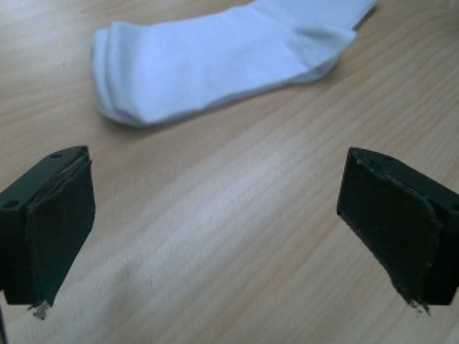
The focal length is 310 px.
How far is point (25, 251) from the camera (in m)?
0.07
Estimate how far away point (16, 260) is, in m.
0.07
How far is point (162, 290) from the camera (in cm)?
14.1
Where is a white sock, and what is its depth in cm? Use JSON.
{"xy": [178, 68], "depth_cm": 20.5}
